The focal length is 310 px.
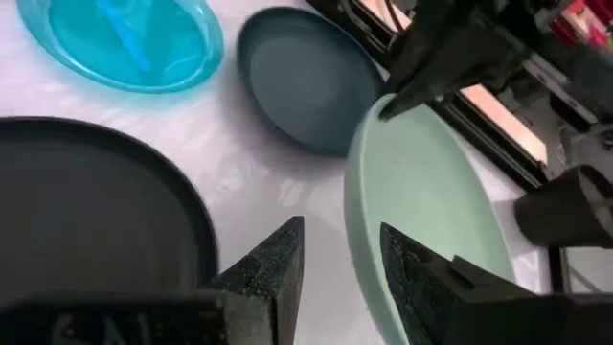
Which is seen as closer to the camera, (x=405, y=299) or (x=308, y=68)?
(x=405, y=299)

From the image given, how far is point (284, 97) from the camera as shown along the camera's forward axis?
1.110 feet

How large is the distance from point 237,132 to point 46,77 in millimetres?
154

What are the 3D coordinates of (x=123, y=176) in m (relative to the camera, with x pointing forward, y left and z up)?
(0.227, 0.136, -0.002)

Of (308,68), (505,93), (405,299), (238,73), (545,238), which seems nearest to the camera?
(405,299)

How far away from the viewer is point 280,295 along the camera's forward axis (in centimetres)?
6.5

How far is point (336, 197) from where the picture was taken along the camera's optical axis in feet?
1.07

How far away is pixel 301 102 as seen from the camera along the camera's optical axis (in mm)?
347

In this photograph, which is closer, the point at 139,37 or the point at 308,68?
the point at 139,37

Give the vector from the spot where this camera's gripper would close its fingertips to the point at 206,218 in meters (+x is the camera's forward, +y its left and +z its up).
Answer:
(0.118, 0.085, -0.013)

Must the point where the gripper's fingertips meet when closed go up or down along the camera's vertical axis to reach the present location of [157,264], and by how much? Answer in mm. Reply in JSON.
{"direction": "down", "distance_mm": 45}

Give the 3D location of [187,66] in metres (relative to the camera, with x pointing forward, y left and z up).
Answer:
(0.299, 0.117, 0.104)

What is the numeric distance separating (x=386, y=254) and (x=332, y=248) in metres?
0.21

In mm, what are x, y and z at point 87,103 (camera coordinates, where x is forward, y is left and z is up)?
(248, 178, 58)

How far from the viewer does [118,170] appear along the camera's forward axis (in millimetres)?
226

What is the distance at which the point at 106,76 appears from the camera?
25.9cm

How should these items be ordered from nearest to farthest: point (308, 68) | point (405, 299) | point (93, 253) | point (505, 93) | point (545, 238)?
point (405, 299) → point (93, 253) → point (308, 68) → point (545, 238) → point (505, 93)

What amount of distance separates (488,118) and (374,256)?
1.662ft

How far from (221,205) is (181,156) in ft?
0.18

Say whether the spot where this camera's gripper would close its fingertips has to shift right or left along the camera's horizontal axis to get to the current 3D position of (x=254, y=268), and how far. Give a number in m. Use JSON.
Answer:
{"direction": "left", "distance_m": 0.022}

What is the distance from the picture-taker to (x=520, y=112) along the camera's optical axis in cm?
279.4

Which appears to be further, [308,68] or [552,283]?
[552,283]

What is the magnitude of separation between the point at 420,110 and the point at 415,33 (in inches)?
2.35

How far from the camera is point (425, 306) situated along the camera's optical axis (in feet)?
0.23

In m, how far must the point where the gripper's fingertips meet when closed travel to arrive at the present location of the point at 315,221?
0.20

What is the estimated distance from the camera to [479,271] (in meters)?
0.07

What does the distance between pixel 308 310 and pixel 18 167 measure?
23.4 cm
